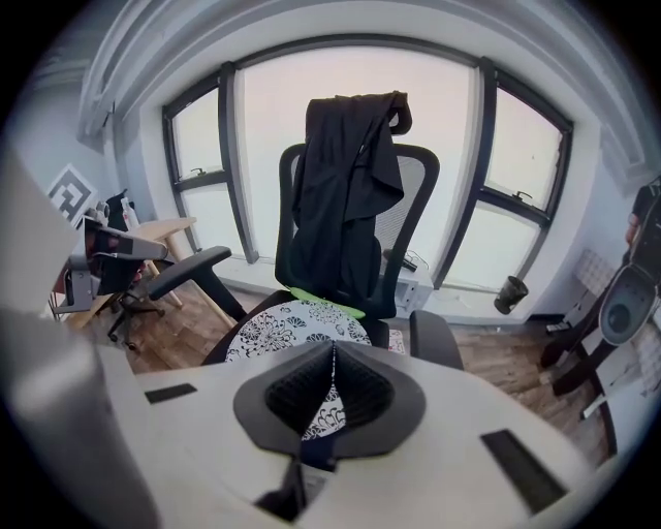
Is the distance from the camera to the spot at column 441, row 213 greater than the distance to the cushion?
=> yes
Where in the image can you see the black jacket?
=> column 346, row 182
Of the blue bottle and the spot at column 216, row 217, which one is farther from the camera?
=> This photo doesn't show any blue bottle.
